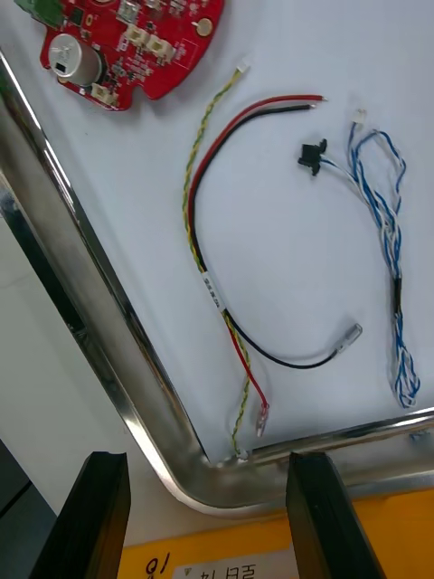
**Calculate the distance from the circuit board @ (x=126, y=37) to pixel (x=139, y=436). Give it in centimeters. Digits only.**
19

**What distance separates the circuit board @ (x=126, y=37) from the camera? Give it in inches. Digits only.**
6

